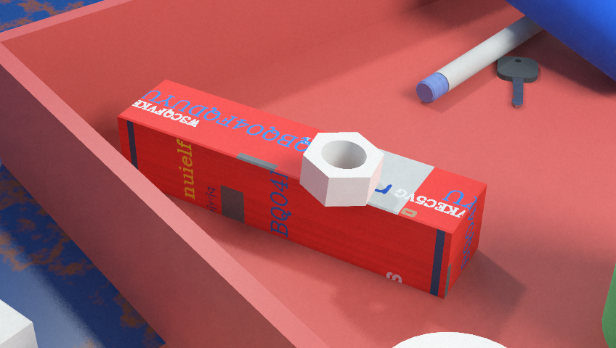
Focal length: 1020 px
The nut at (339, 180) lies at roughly 44.1 cm from the camera.
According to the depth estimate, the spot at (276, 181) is 47.7 cm from the camera.
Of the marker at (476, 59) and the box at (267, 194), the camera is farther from the marker.
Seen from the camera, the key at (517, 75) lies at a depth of 61.6 cm.
